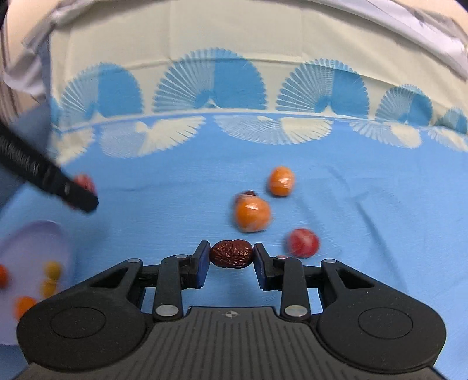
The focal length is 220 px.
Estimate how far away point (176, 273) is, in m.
0.081
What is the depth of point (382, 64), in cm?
42.3
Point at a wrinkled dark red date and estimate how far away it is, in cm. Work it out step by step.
Location: (226, 253)
Endpoints: (231, 240), (231, 267)
Span in the image = 267 - 240 = 27 px
Actual span ≈ 1.8 cm
Distance = focal length · actual span / span in the image = 220 · 1.8 / 27 = 14.7 cm
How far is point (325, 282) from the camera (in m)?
0.079
